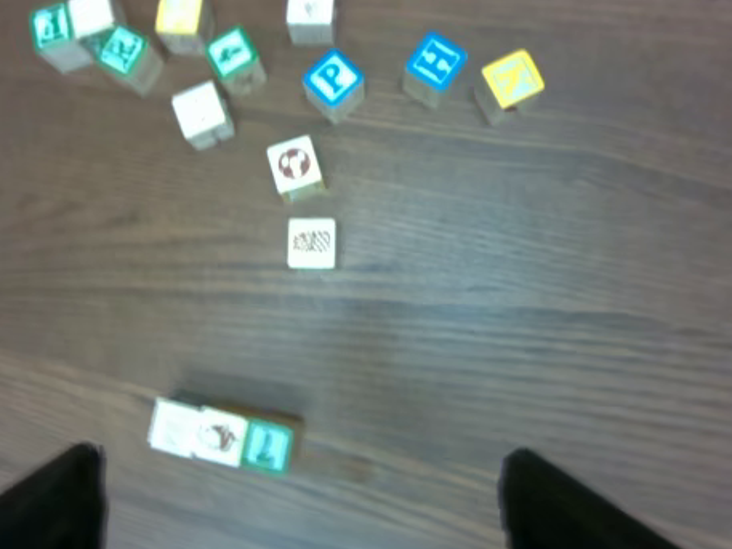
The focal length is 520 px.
**Question:** Suppose the small cube at (436, 63) stays put and the green-edged cube at (233, 55) is blown toward it. Would the green-edged cube at (233, 55) drift to the right in the photo?
(A) yes
(B) no
**Answer:** A

**Question:** From the camera's view, which side of the wooden cube at (510, 85) faces away from the green-edged cube at (233, 55), right or left, so a sideways reach there won't hit the green-edged cube at (233, 55)?
(A) right
(B) left
**Answer:** A

**Question:** Seen from the camera, to align the gripper with the small cube at (436, 63), should I move the small cube at (436, 63) right or left?
(A) left
(B) right
**Answer:** A

